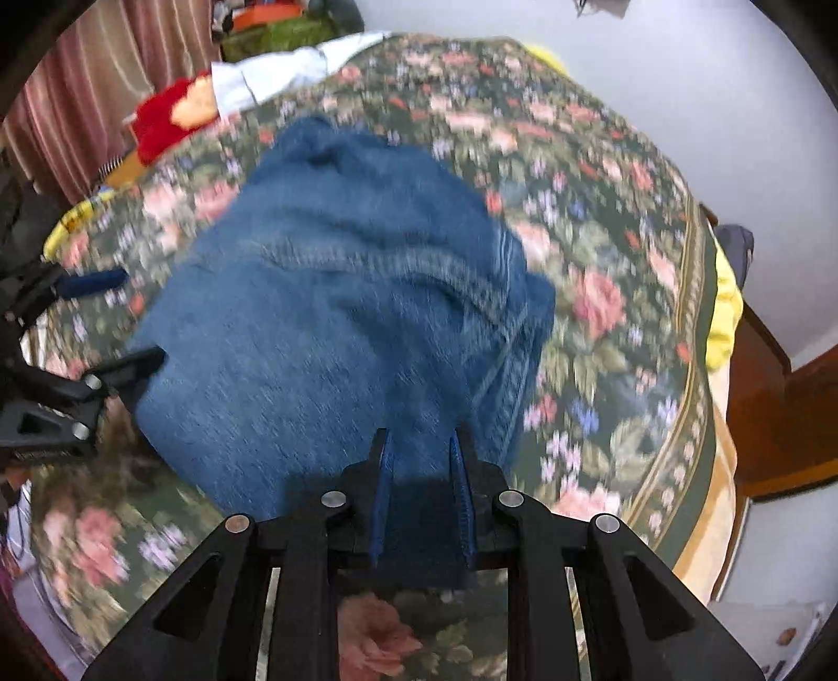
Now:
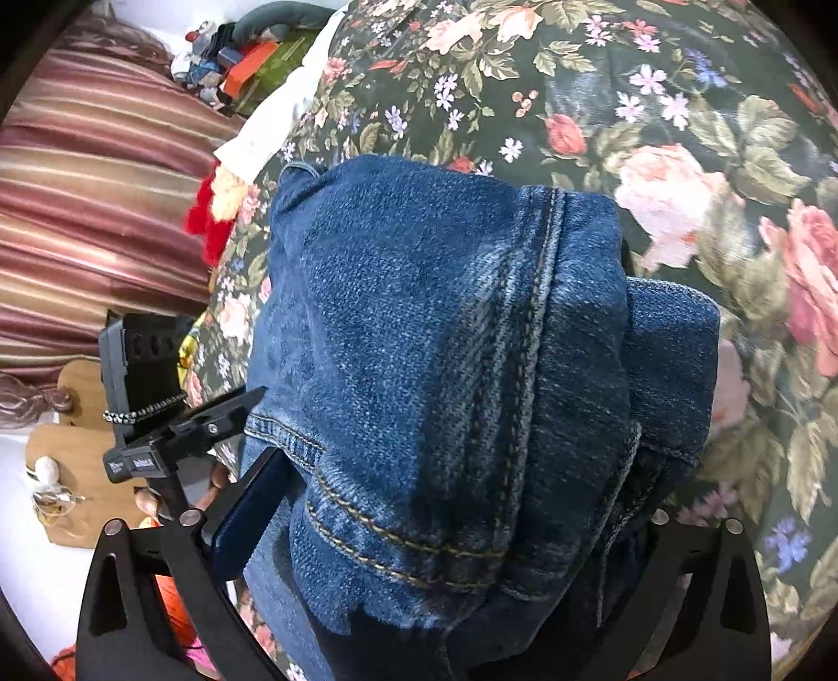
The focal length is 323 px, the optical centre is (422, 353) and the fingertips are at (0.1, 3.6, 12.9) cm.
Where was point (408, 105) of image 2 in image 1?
[408, 140]
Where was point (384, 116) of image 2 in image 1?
[386, 135]
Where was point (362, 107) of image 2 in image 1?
[370, 118]
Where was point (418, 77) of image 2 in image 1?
[425, 129]
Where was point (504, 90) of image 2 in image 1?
[475, 171]
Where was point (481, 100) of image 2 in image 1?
[459, 167]
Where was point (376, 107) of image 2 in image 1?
[385, 127]
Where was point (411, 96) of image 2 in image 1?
[414, 137]
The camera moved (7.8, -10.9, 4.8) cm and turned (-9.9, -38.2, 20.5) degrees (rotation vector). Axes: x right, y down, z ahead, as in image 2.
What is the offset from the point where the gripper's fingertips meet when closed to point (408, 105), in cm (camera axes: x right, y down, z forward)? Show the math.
Same point in image 1: (408, 140)
Lens distortion: too large to triangulate
Depth ~ 17.0 cm
Right of the camera ~ -0.9 cm
Down from the camera ~ -16.8 cm
From the fingertips = (right, down, depth) - fingertips = (-0.9, -16.8, 17.0) - (0.1, 3.6, 12.9) = (-1.0, -20.4, 4.1) cm
Is that point where the fingertips would close? no
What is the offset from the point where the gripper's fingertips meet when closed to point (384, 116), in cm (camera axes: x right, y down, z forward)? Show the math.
Same point in image 1: (386, 135)
Lens distortion: too large to triangulate
Depth ~ 19.1 cm
Right of the camera ~ -2.8 cm
Down from the camera ~ -17.7 cm
From the fingertips = (right, down, depth) - fingertips = (-2.8, -17.7, 19.1) - (0.1, 3.6, 12.9) = (-2.9, -21.3, 6.2) cm
Is that point where the fingertips would close? no
